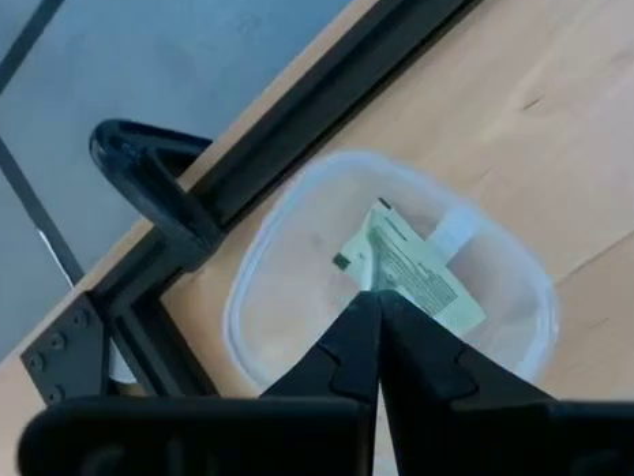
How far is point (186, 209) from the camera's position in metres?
0.182

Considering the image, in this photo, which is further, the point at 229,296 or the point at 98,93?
the point at 98,93

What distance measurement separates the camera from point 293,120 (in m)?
0.173

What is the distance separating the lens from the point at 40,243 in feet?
4.591

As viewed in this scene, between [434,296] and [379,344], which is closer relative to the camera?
[379,344]

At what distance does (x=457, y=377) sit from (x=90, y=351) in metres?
0.197

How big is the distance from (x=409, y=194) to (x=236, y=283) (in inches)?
3.45

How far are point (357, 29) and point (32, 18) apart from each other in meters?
1.604

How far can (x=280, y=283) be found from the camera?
0.643 feet

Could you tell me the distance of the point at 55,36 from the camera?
4.357ft

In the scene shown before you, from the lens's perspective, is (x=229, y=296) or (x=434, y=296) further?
(x=229, y=296)

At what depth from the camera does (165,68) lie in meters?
1.180

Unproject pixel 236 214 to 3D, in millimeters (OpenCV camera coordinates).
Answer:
(-34, -10, 188)

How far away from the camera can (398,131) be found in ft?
0.574

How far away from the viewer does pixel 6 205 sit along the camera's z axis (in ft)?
4.756

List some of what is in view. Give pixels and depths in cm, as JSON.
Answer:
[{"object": "cup", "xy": [266, 263], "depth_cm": 19.7}]

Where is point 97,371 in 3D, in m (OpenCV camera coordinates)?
(-0.104, 0.063, 0.210)

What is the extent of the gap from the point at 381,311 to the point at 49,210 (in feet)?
5.027
